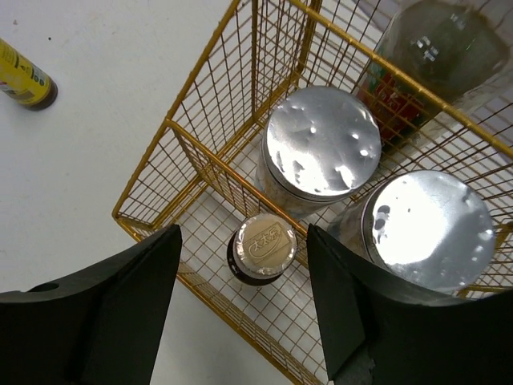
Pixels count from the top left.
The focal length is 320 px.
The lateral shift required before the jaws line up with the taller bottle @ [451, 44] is 91 millimeters right.
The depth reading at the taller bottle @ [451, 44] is 136 millimeters.
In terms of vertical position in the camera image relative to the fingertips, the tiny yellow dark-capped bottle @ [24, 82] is further up.
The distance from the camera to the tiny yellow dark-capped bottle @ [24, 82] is 317 millimeters.
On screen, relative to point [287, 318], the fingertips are higher.
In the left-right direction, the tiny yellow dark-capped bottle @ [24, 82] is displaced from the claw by 233 millimeters left.
